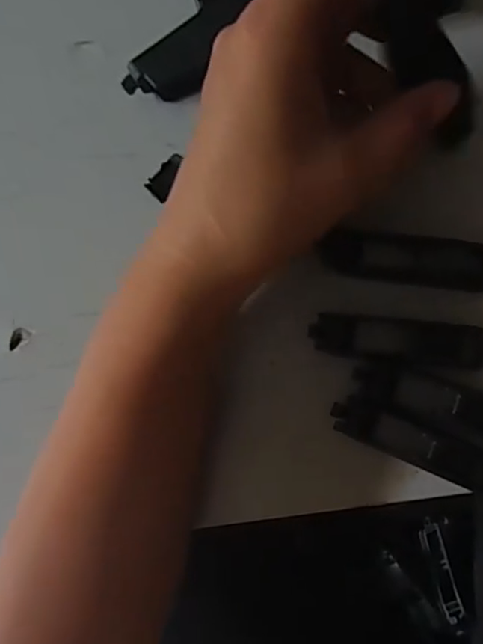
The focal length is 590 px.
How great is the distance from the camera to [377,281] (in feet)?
0.81

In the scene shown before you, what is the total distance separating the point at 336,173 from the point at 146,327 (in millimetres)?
78

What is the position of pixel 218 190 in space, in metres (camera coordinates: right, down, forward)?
(-0.007, -0.040, 0.184)

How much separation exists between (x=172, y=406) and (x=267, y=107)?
101 millimetres

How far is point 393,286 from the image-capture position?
0.24m

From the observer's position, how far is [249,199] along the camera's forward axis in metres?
0.18

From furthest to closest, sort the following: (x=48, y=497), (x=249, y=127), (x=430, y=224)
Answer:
(x=430, y=224), (x=48, y=497), (x=249, y=127)

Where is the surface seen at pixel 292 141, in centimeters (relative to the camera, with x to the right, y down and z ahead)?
(1.6, -5.5, 18.2)

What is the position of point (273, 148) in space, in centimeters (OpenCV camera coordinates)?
(1.0, -5.2, 18.2)

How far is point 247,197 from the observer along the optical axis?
0.18m

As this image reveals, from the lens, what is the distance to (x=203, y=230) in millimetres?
187

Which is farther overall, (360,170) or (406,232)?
(406,232)

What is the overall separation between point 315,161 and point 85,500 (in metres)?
0.13

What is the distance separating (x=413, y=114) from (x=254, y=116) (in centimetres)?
5.5

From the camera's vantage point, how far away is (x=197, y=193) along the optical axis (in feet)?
0.61

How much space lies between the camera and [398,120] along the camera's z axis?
193 millimetres

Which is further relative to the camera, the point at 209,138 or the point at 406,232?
the point at 406,232

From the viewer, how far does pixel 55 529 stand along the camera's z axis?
20.2cm

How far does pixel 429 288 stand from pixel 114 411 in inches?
5.37

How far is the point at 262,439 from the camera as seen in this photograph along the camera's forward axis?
0.25m

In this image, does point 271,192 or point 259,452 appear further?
point 259,452

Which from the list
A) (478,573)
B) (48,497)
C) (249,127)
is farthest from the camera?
(478,573)
